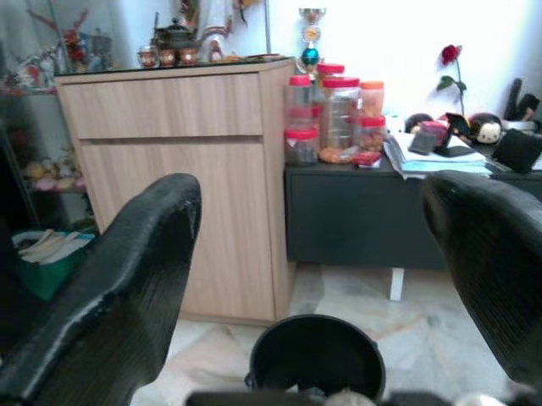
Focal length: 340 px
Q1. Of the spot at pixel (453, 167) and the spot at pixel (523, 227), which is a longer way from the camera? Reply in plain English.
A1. Looking at the spot at pixel (453, 167) and the spot at pixel (523, 227), the one further back is the spot at pixel (453, 167).

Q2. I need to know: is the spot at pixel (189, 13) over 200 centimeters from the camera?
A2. no

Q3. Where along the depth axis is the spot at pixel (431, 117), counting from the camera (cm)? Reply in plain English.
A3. From where the picture was taken, the spot at pixel (431, 117) is about 128.1 centimeters away.

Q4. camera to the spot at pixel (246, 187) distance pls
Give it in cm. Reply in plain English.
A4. The scene depth at the spot at pixel (246, 187) is 92.3 centimeters.

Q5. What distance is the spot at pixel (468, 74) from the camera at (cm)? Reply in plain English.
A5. The spot at pixel (468, 74) is at a depth of 120.6 centimeters.

